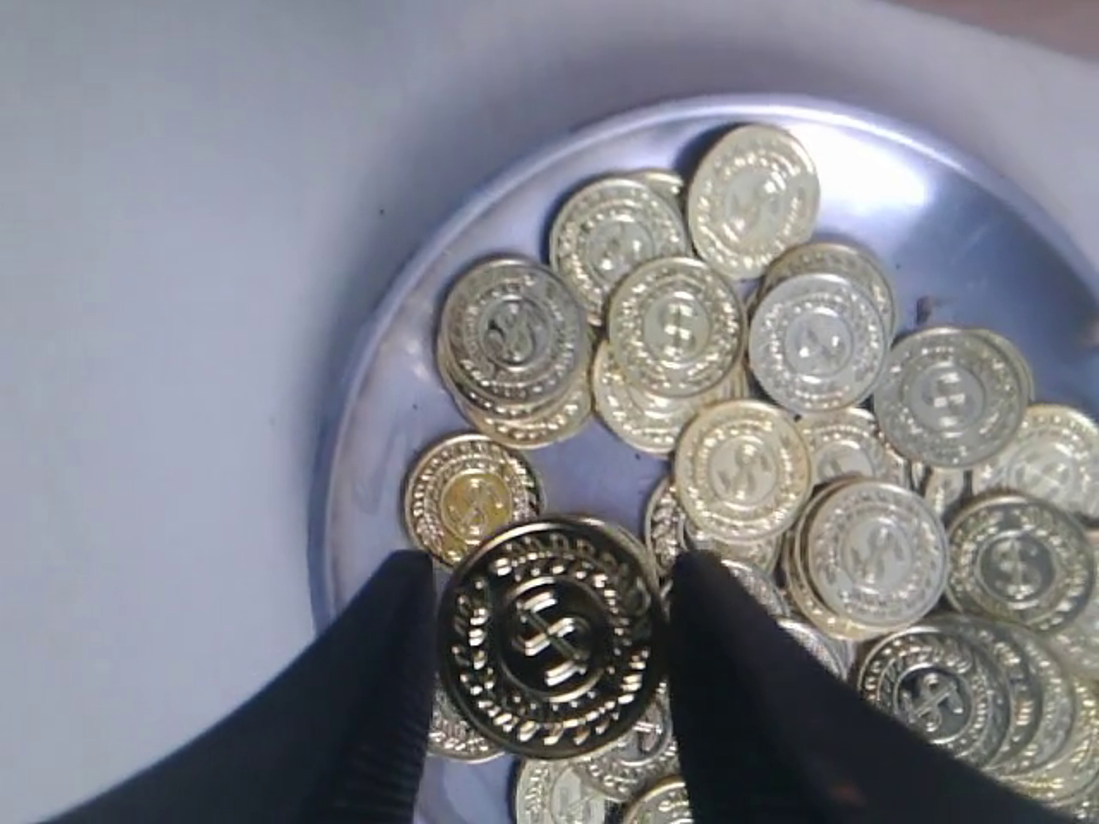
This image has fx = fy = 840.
To push the coin @ (752, 193) off the nearer of the photo's left and right edges, which side of it do I poke, left or right?

Left

Laying a cloth over one half of the frame, right or left, which half leaves the part of the shiny silver plate @ (974, 256) covered?

Right

